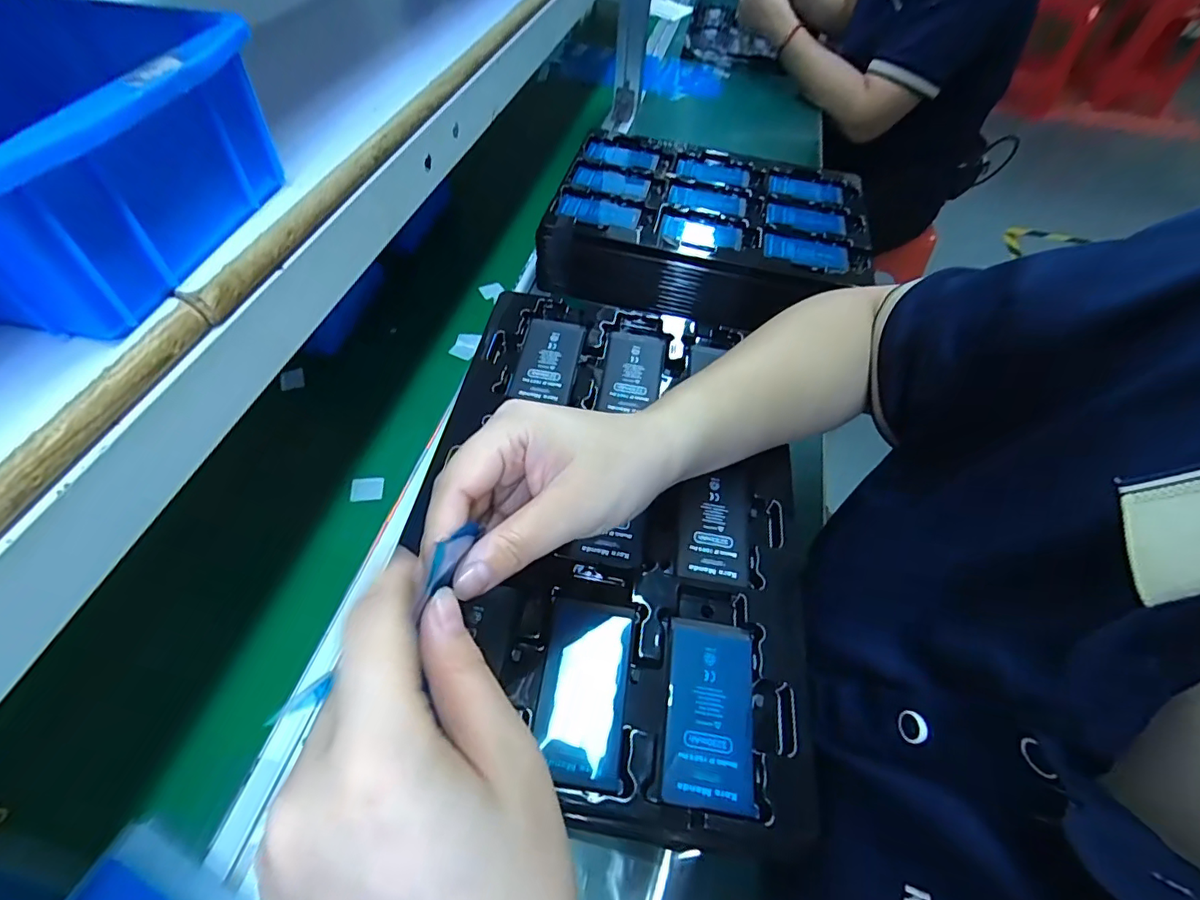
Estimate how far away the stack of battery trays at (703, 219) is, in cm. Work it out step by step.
Endpoints: (540, 221), (873, 283)
Real size ≈ 37.7 cm
Size in pixels = sqrt((873 - 540)^2 + (283 - 221)^2) = 339 px
Focal length ≈ 540 px
Depth = focal length * real size / size in pixels = 540 * 37.7 / 339 = 60.1 cm
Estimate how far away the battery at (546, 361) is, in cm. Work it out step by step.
Endpoints: (557, 321), (536, 401)
Real size ≈ 6.2 cm
Size in pixels = sqrt((557 - 536)^2 + (401 - 321)^2) = 83 px
Depth = focal length * real size / size in pixels = 540 * 6.2 / 83 = 40.3 cm
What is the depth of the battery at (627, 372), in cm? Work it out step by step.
Endpoints: (637, 333), (623, 412)
Real size ≈ 6.0 cm
Size in pixels = sqrt((637 - 623)^2 + (412 - 333)^2) = 80 px
Depth = focal length * real size / size in pixels = 540 * 6.0 / 80 = 40.5 cm
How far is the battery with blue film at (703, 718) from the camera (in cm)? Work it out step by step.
Endpoints: (720, 624), (708, 811)
Real size ≈ 9.3 cm
Size in pixels = sqrt((720 - 708)^2 + (811 - 624)^2) = 187 px
Depth = focal length * real size / size in pixels = 540 * 9.3 / 187 = 26.9 cm
